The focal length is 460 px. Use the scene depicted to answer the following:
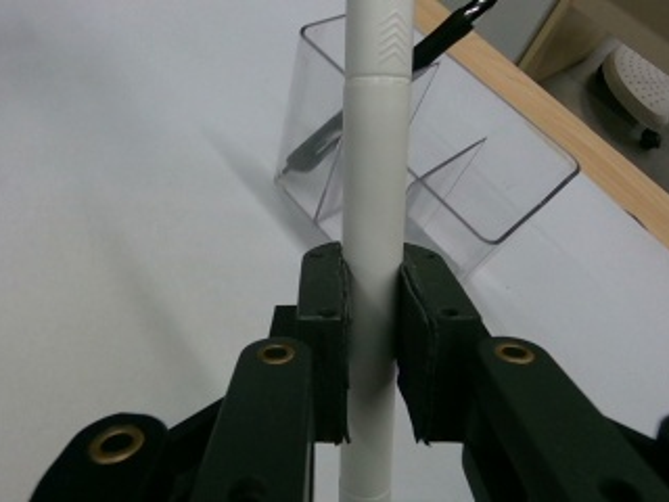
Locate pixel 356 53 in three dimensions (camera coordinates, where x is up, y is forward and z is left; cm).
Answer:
(3.5, 8.1, -0.4)

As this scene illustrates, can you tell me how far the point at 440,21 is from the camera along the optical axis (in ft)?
1.561

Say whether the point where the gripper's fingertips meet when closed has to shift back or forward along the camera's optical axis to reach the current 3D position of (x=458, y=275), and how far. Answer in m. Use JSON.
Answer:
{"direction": "forward", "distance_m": 0.091}

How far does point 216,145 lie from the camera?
0.288 meters

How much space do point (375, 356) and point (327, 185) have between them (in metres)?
0.162

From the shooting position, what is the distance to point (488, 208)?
24.2cm

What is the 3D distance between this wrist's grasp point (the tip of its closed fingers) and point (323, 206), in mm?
152

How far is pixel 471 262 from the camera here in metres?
0.193

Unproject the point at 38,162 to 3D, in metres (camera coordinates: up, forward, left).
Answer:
(0.050, 0.251, 0.165)

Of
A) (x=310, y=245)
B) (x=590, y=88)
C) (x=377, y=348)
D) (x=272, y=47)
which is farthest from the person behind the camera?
(x=590, y=88)

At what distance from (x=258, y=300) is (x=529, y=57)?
1440 millimetres

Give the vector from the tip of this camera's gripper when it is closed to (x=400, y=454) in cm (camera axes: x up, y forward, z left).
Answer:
(-8.9, 10.1, -2.3)

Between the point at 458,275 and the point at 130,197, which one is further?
the point at 130,197

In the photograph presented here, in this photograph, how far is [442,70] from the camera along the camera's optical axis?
0.224 m

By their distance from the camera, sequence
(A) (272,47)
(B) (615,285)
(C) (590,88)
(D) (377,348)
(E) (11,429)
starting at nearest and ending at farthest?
(D) (377,348), (E) (11,429), (B) (615,285), (A) (272,47), (C) (590,88)

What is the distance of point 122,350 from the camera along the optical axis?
0.683 feet

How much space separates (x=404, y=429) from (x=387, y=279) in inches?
6.14

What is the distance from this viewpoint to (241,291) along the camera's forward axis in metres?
0.238

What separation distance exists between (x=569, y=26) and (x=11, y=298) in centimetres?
161.0

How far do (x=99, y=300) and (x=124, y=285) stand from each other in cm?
1.3

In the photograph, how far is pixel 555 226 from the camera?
32.1 centimetres

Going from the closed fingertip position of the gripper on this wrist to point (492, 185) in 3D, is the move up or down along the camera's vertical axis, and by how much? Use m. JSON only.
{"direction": "up", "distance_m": 0.040}

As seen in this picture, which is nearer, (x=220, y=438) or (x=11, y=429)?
(x=220, y=438)

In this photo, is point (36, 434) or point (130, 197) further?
point (130, 197)

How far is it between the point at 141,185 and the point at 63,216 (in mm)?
43

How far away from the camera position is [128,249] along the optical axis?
0.236 meters

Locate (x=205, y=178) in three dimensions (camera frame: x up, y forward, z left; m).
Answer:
(0.043, 0.273, 0.077)
